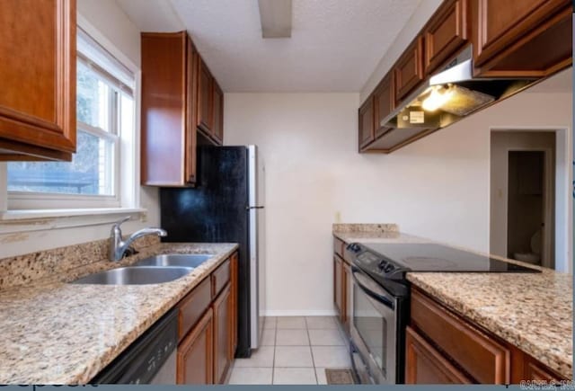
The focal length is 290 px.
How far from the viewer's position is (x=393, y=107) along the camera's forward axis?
199 centimetres

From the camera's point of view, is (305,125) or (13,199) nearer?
(13,199)

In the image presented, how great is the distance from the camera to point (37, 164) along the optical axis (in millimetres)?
1319

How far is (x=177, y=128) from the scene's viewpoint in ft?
6.48

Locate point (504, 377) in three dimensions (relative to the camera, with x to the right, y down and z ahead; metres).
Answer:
(0.55, 0.47, 0.74)

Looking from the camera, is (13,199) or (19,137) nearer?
(19,137)

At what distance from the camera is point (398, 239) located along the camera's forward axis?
2406mm

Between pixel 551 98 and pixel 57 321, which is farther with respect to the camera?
pixel 551 98

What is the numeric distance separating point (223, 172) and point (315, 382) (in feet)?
5.28

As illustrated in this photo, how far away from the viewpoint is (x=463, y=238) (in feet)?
10.00

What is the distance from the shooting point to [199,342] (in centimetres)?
130

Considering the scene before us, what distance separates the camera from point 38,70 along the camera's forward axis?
2.61 feet

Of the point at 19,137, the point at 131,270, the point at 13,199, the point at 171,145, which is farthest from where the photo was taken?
the point at 171,145

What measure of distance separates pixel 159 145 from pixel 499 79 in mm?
1929

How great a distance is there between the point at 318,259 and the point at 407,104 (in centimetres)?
188

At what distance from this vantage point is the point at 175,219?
7.51 ft

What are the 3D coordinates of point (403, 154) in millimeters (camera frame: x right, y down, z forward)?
(1233, -438, 3059)

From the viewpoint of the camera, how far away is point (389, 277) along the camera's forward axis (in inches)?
50.7

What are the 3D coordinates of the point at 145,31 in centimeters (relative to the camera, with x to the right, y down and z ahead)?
(-97, -112, 197)

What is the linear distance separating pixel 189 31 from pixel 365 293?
2.03 metres

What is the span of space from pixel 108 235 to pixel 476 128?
11.4 ft

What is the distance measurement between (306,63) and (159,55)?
1128mm

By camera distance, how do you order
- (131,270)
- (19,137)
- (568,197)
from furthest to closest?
(568,197), (131,270), (19,137)
